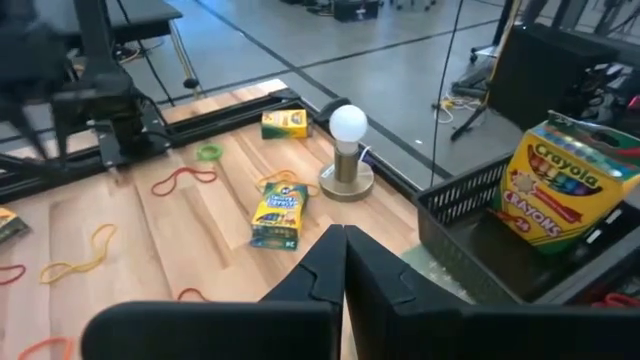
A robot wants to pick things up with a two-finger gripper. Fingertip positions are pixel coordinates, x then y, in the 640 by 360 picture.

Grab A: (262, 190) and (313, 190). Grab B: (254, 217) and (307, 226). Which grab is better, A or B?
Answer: B

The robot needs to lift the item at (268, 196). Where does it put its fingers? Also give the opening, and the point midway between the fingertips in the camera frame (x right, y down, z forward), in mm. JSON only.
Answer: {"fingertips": [[259, 201], [310, 211]], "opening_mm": 90, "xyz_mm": [-54, 41, 538]}

